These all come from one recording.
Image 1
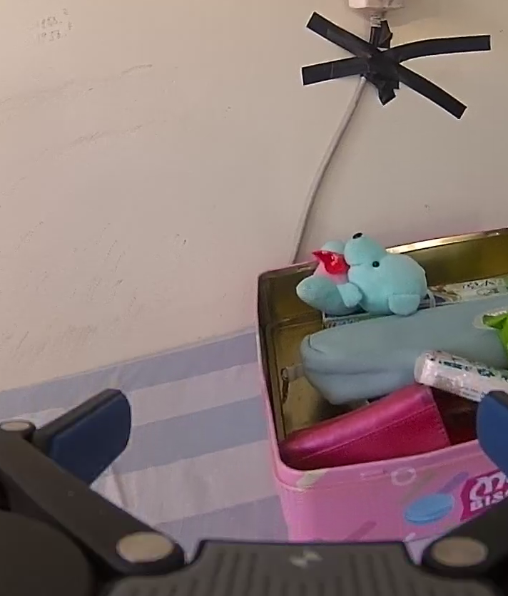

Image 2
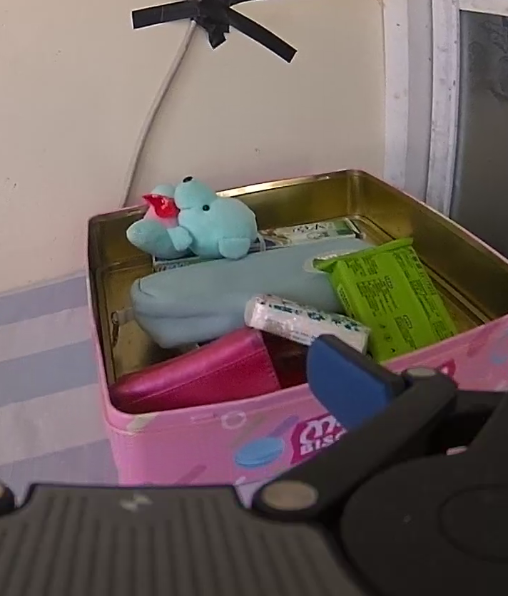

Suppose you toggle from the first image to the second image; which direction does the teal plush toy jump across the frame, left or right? left
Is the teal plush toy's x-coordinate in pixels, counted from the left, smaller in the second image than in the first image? yes
